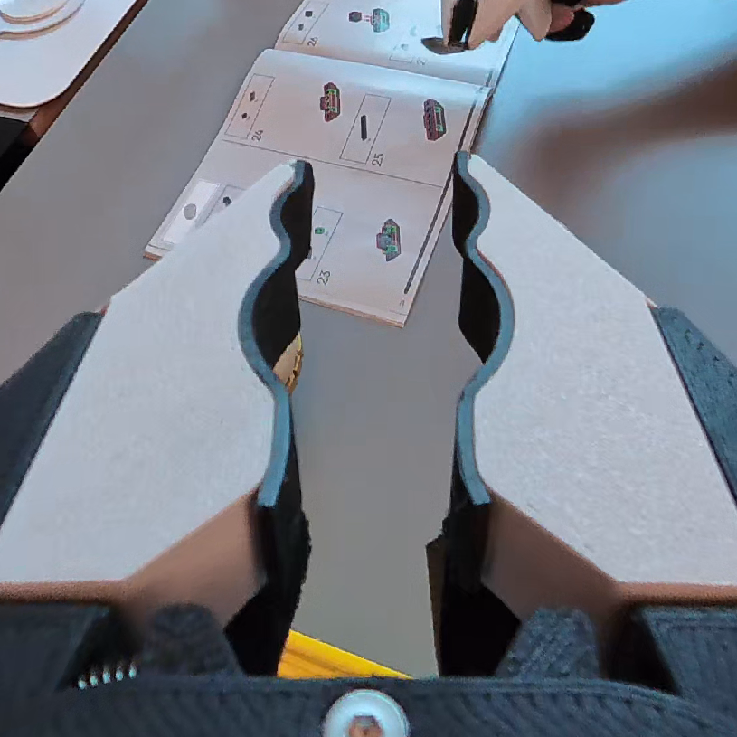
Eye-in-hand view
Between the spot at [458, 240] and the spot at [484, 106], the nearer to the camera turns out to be the spot at [458, 240].
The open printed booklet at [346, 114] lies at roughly 0.484 m from the camera.
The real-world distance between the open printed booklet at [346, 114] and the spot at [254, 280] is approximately 0.420 m.
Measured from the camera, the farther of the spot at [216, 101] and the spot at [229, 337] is the spot at [216, 101].
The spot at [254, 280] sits 0.100 m from the camera.
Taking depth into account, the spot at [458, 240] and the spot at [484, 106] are 0.382 m apart.
